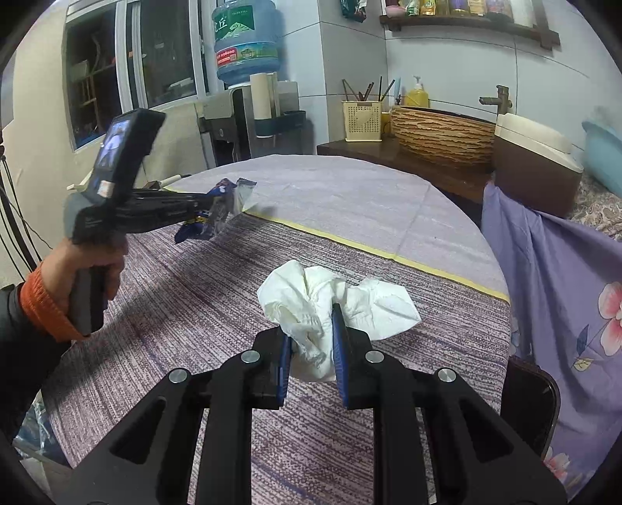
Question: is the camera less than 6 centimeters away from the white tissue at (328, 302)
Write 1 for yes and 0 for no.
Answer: 0

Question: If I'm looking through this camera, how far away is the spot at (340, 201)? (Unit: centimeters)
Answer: 39.0 centimeters

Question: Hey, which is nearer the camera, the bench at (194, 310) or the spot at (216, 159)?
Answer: the bench at (194, 310)

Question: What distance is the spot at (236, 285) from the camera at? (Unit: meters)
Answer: 0.253 meters

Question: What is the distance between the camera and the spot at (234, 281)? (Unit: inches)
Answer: 10.2 inches

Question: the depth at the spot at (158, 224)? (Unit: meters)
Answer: 0.167 meters

